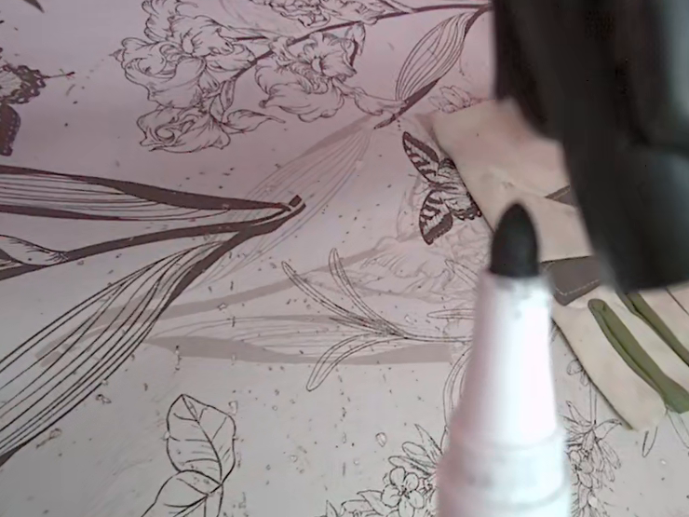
1. What's the distance from my viewpoint to the surface at (165, 3), in m?
0.458
2. What's the distance from my viewpoint to the surface at (178, 370), in m?
0.315
3. What's the distance from my viewpoint to the surface at (643, 392), in m?
0.357
4. What's the distance from my viewpoint to the surface at (292, 204), in m?
0.386
5. What's the distance from my viewpoint to the surface at (73, 344), in m?
0.313
